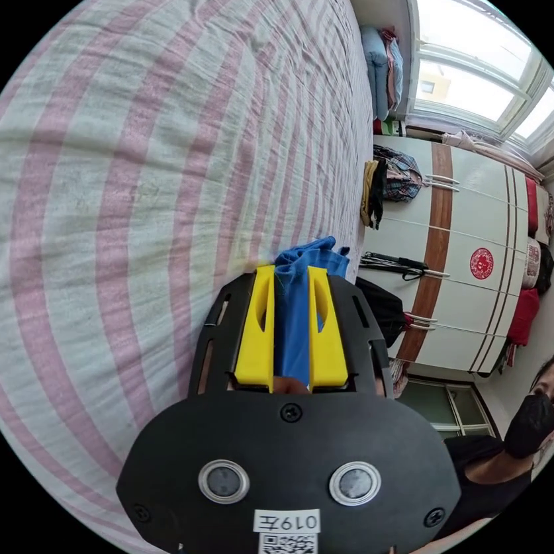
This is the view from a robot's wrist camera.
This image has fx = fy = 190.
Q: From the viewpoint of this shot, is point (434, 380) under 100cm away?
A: No
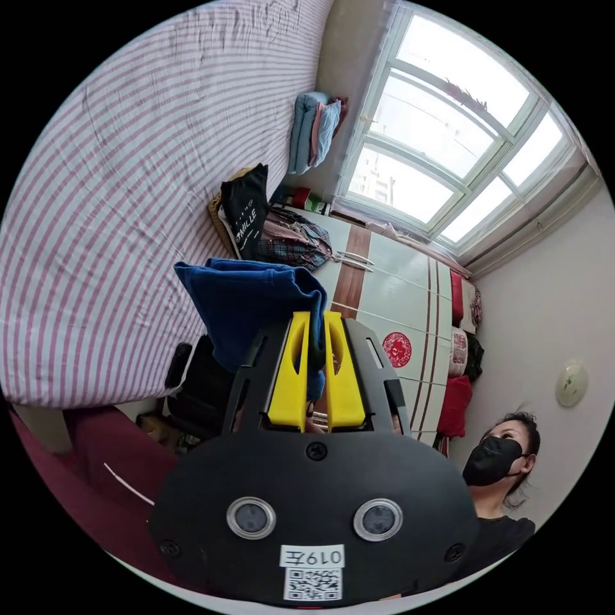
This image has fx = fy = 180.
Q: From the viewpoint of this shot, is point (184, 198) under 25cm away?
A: No
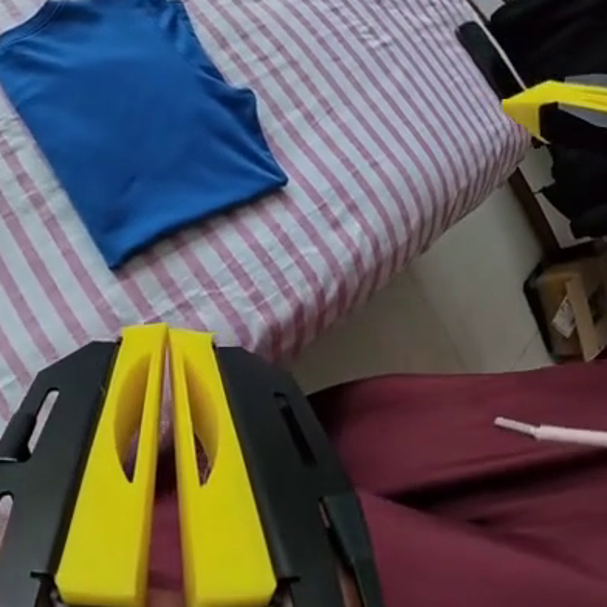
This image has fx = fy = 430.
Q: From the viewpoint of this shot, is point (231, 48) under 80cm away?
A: Yes
